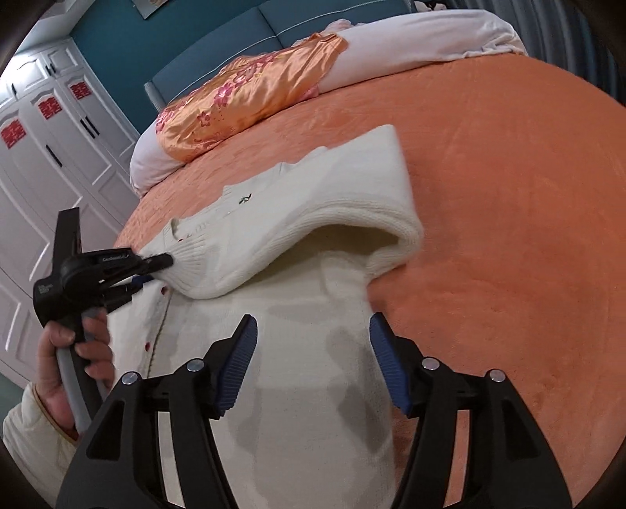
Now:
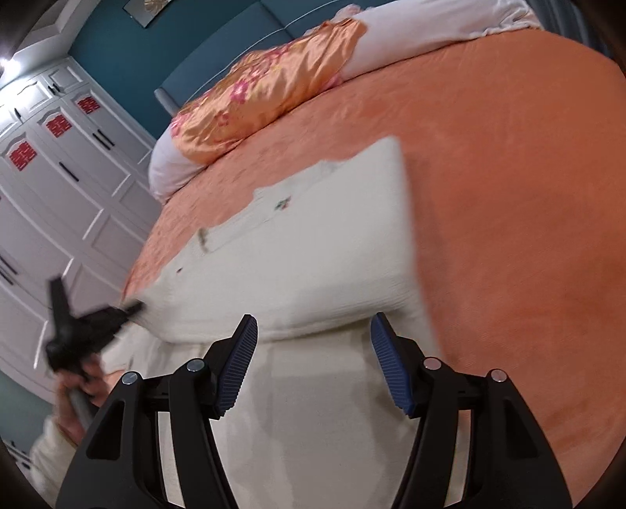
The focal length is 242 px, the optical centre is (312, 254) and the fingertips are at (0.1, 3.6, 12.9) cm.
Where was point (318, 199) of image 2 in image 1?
[272, 193]
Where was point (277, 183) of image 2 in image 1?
[244, 181]
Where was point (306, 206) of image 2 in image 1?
[264, 201]
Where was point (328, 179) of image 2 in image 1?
[283, 177]
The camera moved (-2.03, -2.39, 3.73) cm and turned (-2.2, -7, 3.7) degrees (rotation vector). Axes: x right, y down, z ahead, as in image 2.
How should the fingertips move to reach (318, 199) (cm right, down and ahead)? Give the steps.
In image 1: (272, 193)
Lens distortion: too large to triangulate
Depth by eye ≈ 21.3 cm
Right of the camera ≈ 0.6 cm
Down from the camera ≈ -5.0 cm
From the fingertips = (right, down, depth) − fingertips = (0.6, -5.0, 21.3) − (0.1, 3.6, 12.9) = (0.5, -8.6, 8.4) cm
Would the fingertips close on that exact spot? no
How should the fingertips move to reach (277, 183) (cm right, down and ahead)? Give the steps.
In image 1: (244, 181)
Lens distortion: small
Without the rotation = (244, 181) rotated by (2.2, 7, -3.7) degrees = (270, 176)
Parallax in x = 270 − 277 = -7 px, too small to triangulate
Depth by eye ≈ 31.6 cm
Right of the camera ≈ -4.8 cm
Down from the camera ≈ -9.7 cm
From the fingertips = (right, down, depth) − fingertips = (-4.8, -9.7, 31.6) − (0.1, 3.6, 12.9) = (-4.9, -13.3, 18.7) cm
Would the fingertips close on that exact spot? no
